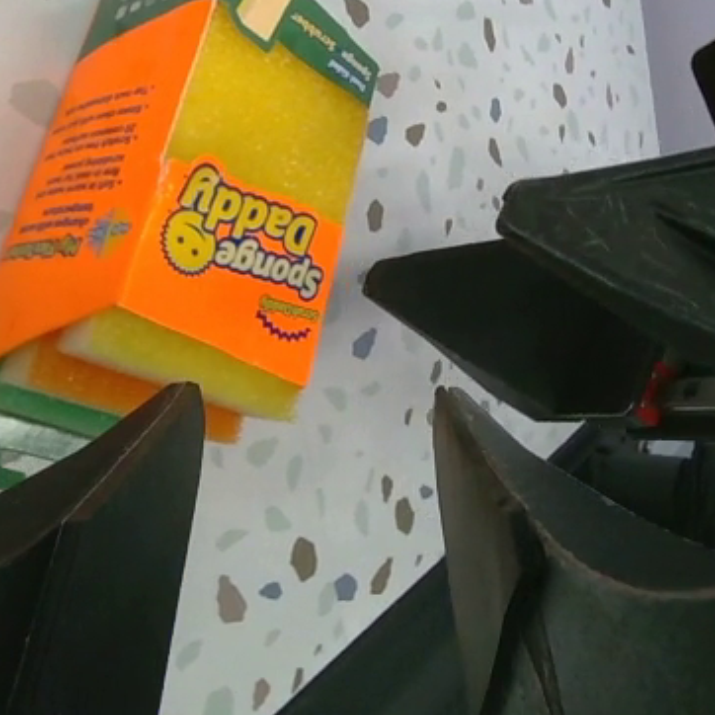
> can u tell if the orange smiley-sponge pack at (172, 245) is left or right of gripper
left
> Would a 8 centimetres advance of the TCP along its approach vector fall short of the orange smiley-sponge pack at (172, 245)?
no
